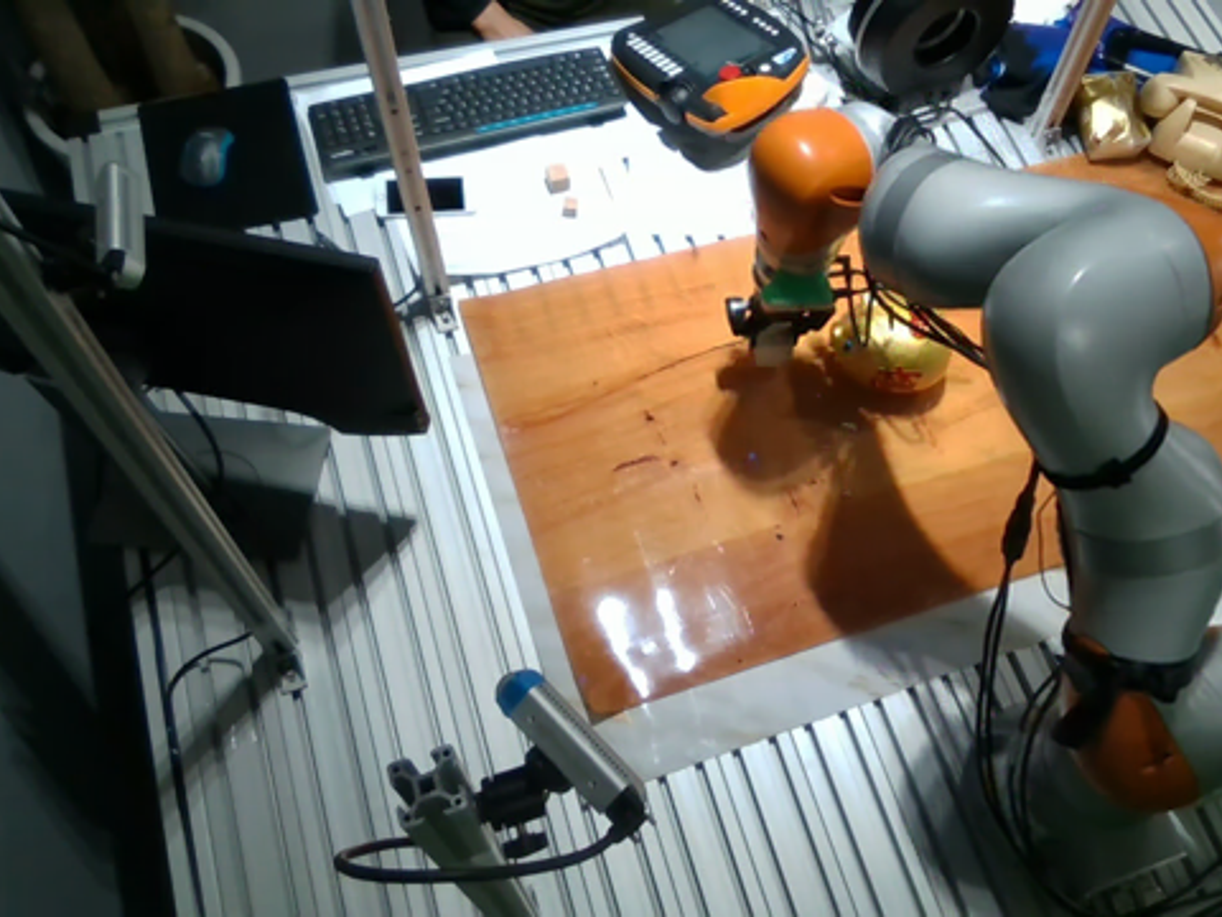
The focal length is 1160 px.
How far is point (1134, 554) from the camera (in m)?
0.915
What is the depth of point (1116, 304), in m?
0.826
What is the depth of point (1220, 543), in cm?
91.6
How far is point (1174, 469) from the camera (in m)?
0.883
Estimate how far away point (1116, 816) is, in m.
0.972
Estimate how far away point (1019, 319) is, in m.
0.842
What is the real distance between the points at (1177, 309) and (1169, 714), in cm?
33.1
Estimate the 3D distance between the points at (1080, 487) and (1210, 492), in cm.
9.9
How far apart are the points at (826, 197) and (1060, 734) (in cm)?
54.2
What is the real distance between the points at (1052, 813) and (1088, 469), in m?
0.449
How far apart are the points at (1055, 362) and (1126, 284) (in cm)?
7.5
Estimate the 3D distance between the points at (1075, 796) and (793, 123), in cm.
67.0
